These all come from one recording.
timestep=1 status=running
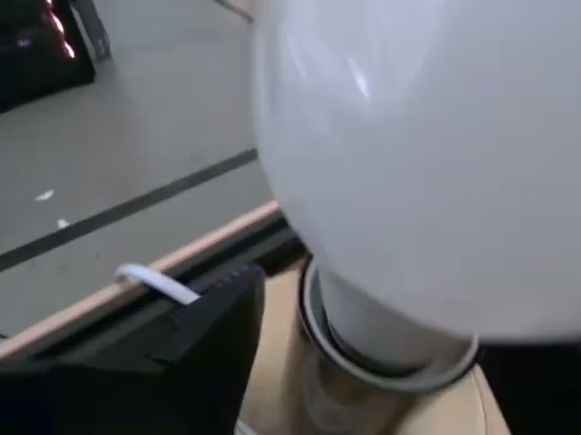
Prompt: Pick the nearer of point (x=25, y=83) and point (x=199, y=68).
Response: point (x=25, y=83)

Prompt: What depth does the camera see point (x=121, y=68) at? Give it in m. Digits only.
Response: 2.10

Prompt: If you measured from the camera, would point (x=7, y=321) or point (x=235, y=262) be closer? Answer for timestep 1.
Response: point (x=235, y=262)

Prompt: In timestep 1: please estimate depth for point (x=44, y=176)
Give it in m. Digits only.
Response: 1.50

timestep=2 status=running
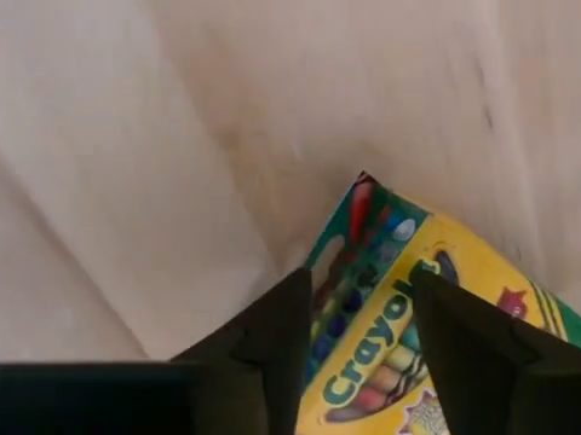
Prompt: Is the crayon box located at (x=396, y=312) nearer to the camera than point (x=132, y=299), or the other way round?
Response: crayon box located at (x=396, y=312)

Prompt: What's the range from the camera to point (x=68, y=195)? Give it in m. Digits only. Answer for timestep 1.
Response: 1.44

